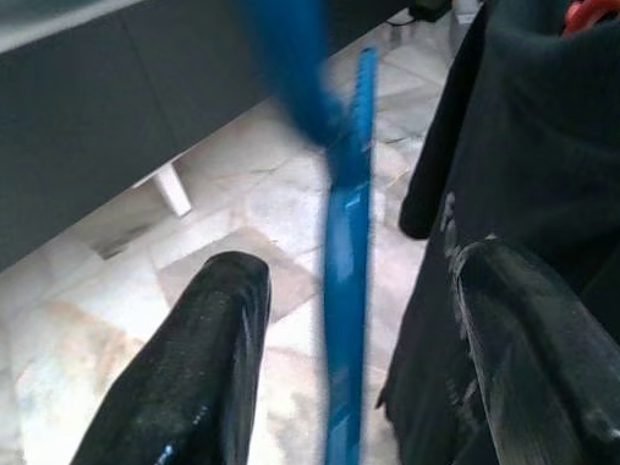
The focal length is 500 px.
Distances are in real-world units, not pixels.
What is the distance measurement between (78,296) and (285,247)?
45.1cm

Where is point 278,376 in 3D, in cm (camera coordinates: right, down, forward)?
(-5.8, 26.6, 92.1)

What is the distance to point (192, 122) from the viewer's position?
97.2cm

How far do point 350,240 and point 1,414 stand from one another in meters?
1.08

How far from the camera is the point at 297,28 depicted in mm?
81

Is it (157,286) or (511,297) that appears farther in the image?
(157,286)

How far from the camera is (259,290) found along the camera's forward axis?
94 mm

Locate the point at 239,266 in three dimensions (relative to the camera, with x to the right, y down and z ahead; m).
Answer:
(-0.013, 0.006, 0.093)

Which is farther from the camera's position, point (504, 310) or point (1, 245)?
point (1, 245)

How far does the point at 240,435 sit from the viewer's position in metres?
0.07

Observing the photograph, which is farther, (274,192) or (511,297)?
(274,192)

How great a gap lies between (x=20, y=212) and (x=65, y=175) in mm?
95

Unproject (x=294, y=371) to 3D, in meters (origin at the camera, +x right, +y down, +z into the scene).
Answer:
(-0.029, 0.257, 0.923)

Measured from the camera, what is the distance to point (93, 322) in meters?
1.04

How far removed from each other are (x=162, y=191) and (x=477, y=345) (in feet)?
3.63

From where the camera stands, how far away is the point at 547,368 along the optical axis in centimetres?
6.2

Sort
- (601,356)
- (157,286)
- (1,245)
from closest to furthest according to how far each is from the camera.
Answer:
(601,356) < (1,245) < (157,286)

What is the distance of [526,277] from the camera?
0.253 ft

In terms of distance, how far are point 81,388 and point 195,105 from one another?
574 millimetres

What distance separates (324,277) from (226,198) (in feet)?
3.73

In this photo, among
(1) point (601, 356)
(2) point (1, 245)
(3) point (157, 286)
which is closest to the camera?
(1) point (601, 356)

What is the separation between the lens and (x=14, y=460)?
0.89 meters

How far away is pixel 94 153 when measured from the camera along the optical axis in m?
0.88
